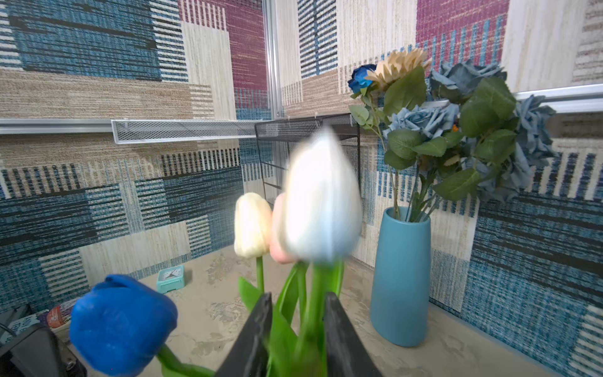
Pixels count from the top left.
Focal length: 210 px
> Should the blue tulip @ (124, 322) be moved right or left so that it lands in the horizontal middle of the photo?
right
> hey, in this photo is the cream tulip @ (252, 224) on the left or right side of the blue tulip @ (124, 322)?
right
> To get the blue tulip @ (124, 322) onto the cream tulip @ (252, 224), is the required image direction down or up?
up
> Would the fingertips go beyond being level with the cream tulip @ (252, 224) if the gripper moved 0.03m the way it points?
no
